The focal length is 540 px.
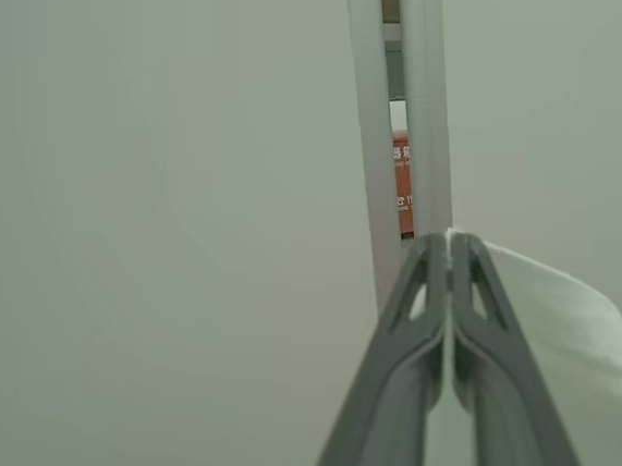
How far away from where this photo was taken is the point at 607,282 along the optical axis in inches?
21.59

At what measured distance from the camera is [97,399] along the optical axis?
48.3 centimetres

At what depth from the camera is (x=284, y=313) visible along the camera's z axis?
49.9 cm

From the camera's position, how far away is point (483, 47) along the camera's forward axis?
478mm

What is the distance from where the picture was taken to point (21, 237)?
1.480 feet

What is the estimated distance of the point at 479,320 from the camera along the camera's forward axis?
0.268 feet

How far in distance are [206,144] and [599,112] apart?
39.2 centimetres

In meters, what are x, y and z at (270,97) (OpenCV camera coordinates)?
(-0.032, -0.115, 0.462)

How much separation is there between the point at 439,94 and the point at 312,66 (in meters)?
0.119

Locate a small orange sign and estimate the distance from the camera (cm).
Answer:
(400,175), 49.8 cm

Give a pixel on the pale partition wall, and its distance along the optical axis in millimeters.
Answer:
(61, 175), 448 millimeters

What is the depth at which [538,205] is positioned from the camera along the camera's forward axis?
1.699 feet

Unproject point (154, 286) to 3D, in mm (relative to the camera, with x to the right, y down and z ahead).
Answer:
(-125, 44, 475)

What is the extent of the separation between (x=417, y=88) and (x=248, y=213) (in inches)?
7.46

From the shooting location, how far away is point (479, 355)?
0.246 ft

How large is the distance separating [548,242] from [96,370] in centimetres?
43.4
